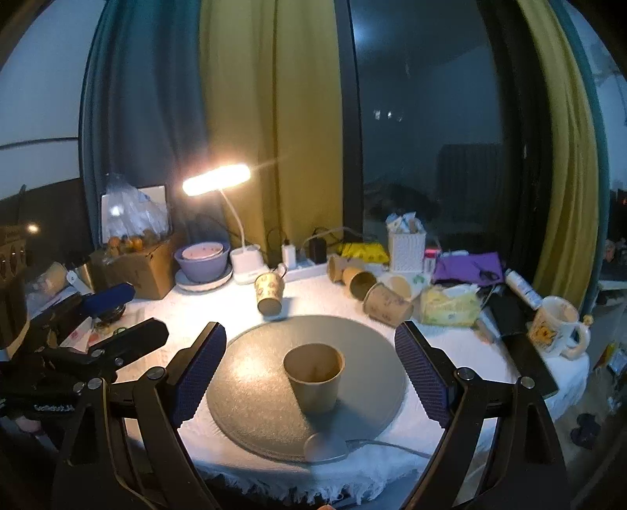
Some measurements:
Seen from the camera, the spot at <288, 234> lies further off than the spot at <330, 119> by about 148mm.
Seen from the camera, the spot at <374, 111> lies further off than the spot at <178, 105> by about 117mm.
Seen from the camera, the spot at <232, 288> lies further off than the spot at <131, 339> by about 524mm.
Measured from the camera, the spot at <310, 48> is 448mm away.
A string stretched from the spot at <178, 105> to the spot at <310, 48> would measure 404mm.
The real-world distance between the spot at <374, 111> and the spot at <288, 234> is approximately 476mm.
